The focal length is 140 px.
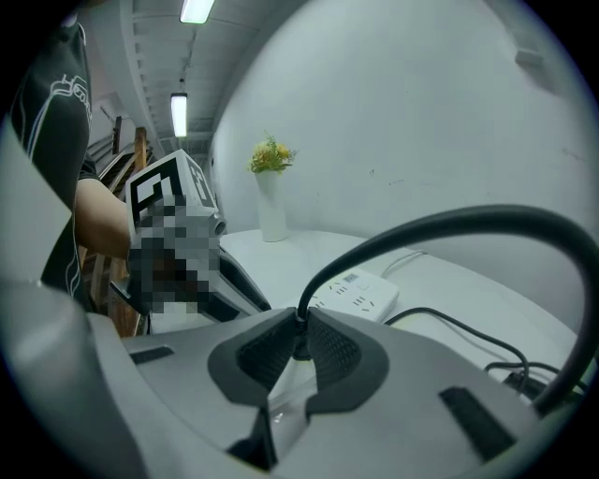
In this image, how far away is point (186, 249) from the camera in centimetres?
9.6

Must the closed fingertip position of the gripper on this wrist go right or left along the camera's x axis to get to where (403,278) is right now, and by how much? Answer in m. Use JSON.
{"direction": "right", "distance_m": 0.210}

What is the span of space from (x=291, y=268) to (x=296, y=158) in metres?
0.559

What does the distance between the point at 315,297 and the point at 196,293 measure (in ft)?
0.452

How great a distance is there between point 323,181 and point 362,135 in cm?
23.1

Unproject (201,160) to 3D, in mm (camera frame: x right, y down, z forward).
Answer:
(-2683, -2141, 3114)

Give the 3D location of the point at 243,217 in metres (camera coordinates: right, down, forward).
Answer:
(-0.615, -0.232, 1.478)

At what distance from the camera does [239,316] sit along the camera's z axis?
112 millimetres

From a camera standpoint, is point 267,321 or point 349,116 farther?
point 349,116

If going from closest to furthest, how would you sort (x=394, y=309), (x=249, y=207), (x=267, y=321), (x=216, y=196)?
(x=267, y=321), (x=394, y=309), (x=249, y=207), (x=216, y=196)

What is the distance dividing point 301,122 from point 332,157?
26.9 cm

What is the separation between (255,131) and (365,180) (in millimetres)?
950

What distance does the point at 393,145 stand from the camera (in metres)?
0.318

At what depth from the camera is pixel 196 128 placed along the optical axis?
2071mm

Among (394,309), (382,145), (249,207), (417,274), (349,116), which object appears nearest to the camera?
(394,309)

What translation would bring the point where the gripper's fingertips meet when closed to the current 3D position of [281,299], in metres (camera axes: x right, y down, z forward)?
(-0.025, 0.051, 0.122)

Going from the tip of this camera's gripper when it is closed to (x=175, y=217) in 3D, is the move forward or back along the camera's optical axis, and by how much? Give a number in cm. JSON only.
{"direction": "back", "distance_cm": 2.1}

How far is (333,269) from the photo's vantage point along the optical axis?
75mm

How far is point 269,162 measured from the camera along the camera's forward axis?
0.397 meters

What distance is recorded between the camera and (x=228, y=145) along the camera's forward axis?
1484mm

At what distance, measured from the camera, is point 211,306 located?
0.333ft

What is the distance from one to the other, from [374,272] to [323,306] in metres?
0.163

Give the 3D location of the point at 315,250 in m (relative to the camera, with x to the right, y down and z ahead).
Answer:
(0.046, 0.034, 0.407)

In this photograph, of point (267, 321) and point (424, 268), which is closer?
point (267, 321)

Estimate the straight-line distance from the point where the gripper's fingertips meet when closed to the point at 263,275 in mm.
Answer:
216

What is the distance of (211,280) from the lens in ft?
0.334

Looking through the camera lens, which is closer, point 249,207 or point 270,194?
point 270,194
